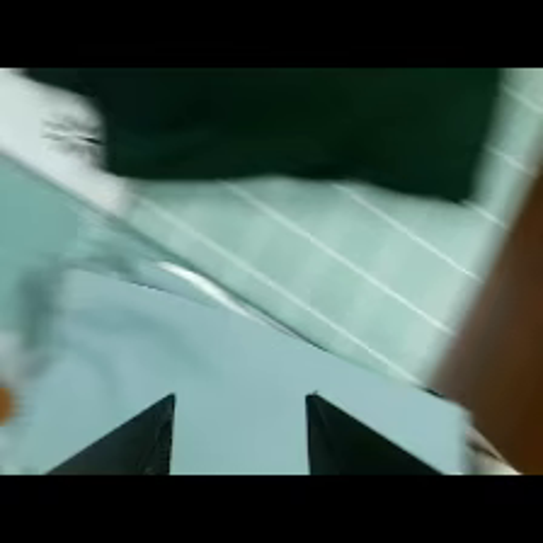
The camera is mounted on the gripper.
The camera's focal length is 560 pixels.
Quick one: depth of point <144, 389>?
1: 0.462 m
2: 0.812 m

1: 0.462 m

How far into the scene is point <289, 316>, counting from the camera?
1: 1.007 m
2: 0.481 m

2: 0.481 m

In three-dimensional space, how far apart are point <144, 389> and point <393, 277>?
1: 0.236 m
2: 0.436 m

1: 0.236 m

